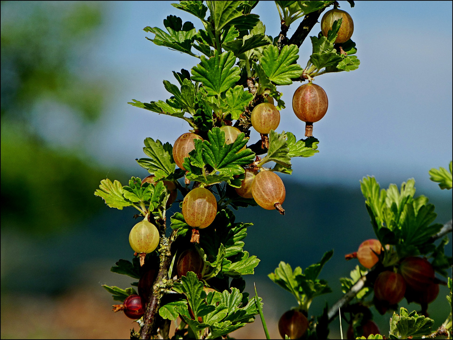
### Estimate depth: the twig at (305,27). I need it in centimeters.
That's 20.1 centimetres.

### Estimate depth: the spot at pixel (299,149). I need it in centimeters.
That's 19.7 centimetres.

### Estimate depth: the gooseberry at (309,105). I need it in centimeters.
That's 19.8 centimetres.

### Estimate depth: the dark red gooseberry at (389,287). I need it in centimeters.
That's 23.8 centimetres.

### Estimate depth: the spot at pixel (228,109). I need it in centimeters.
That's 18.3 centimetres.

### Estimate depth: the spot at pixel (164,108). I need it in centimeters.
That's 19.1 centimetres.

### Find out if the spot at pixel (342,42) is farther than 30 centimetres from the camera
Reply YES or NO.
NO

